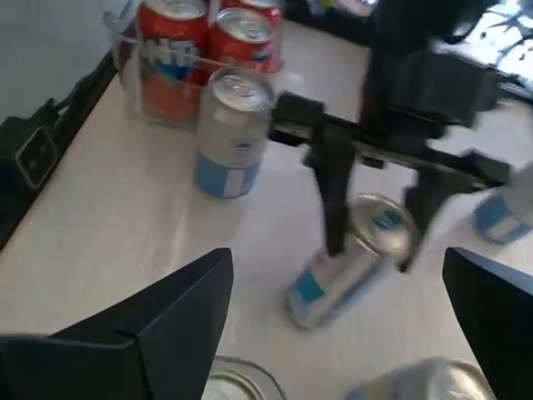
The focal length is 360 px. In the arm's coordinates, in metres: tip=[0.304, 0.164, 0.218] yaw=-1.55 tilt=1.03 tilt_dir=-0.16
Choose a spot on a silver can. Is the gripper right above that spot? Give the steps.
Silver can: at (441, 378)
Where the gripper would land: (240, 389)
Gap right in the image: about 0.102 m
Gap up in the image: about -0.007 m (measured parallel to the ground, though from here the point appears above the landing spot)
Image right, in the arm's axes = (cos(yaw), sin(yaw)) = (cos(-1.55), sin(-1.55)) = (0.021, -1.000)
Image up, in the arm's axes = (-sin(yaw), cos(yaw)) = (1.000, 0.021)
Move = gap right * image right + gap up * image up = 0.102 * (0.021, -1.000) + (-0.007) * (1.000, 0.021) = (-0.005, -0.102) m
New position = tip + move = (0.304, 0.164) + (-0.005, -0.102) = (0.299, 0.062) m
Distance to move = sqrt((-0.005)^2 + (-0.102)^2) = 0.102 m
Lined up (within 0.02 m)? 0.102 >= 0.02, so no
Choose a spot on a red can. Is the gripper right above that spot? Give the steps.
Red can: at (172, 23)
Where the gripper would land: (240, 389)
Gap right in the image: about -0.110 m
Gap up in the image: about 0.266 m
Image right, in the arm's axes = (cos(yaw), sin(yaw)) = (cos(-1.55), sin(-1.55)) = (0.021, -1.000)
Image up, in the arm's axes = (-sin(yaw), cos(yaw)) = (1.000, 0.021)
Move = gap right * image right + gap up * image up = -0.110 * (0.021, -1.000) + 0.266 * (1.000, 0.021) = (0.264, 0.116) m
New position = tip + move = (0.304, 0.164) + (0.264, 0.116) = (0.568, 0.280) m
Distance to move = sqrt(0.264^2 + 0.116^2) = 0.288 m
Lined up (within 0.02 m)? 0.288 >= 0.02, so no
